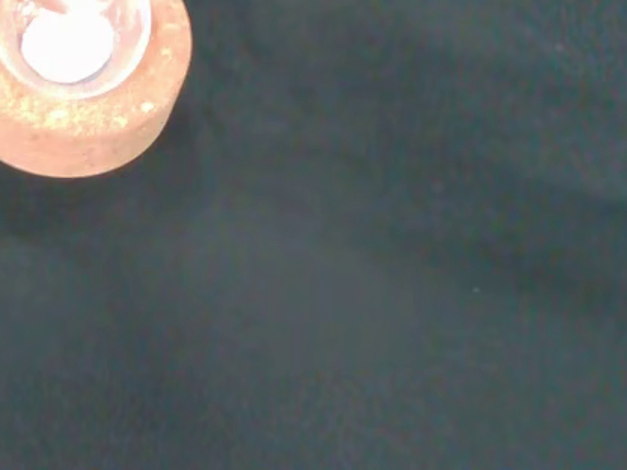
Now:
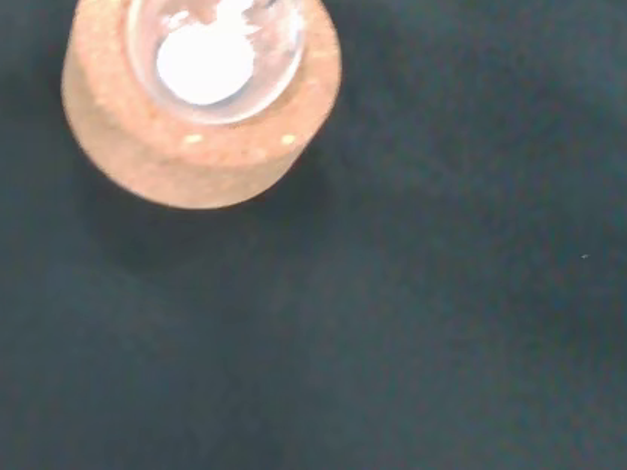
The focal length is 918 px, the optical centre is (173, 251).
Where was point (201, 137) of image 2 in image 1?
[65, 112]
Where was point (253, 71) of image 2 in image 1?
[114, 48]
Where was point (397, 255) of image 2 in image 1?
[264, 202]
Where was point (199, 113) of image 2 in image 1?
[63, 90]
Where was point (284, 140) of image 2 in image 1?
[143, 108]
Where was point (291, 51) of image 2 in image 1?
[140, 27]
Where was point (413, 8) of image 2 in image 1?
out of view
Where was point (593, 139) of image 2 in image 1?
[441, 78]
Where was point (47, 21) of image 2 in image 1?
out of view
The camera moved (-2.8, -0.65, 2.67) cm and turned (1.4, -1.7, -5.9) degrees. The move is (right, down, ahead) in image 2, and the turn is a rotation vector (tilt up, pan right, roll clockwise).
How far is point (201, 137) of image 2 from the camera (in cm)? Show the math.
In image 1: (65, 112)
Lens distortion: small
With the camera's turn undone = (65, 112) rotated by (-1.4, 1.7, 5.9) degrees = (106, 126)
Disparity in x = 106 - 201 = -95 px
Pixels from centre = 106 - 173 = -67 px
Depth = (focal length * move right - pixels from centre * move ahead) / disparity = (918 * (-2.8) - (-67) * 2.67) / (-95) = (-2570.4 - (-178.89)) / (-95) = -2391.51 / (-95) = 25.2 cm
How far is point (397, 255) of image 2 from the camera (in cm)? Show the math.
In image 1: (264, 202)
Lens distortion: small
With the camera's turn undone = (264, 202) rotated by (-1.4, 1.7, 5.9) degrees = (295, 235)
Disparity in x = 295 - 397 = -102 px
Pixels from centre = 295 - 173 = 122 px
Depth = (focal length * move right - pixels from centre * move ahead) / disparity = (918 * (-2.8) - 122 * 2.67) / (-102) = (-2570.4 - 325.74) / (-102) = -2896.14 / (-102) = 28.4 cm
